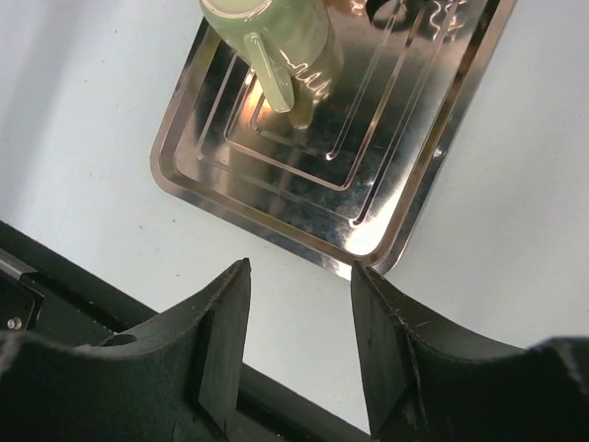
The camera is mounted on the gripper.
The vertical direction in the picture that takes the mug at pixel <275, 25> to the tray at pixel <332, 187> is down.
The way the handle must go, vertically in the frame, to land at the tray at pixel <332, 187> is down.
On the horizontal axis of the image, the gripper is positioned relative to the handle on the right.
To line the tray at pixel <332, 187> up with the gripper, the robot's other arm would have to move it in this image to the left.
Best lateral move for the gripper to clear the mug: right.
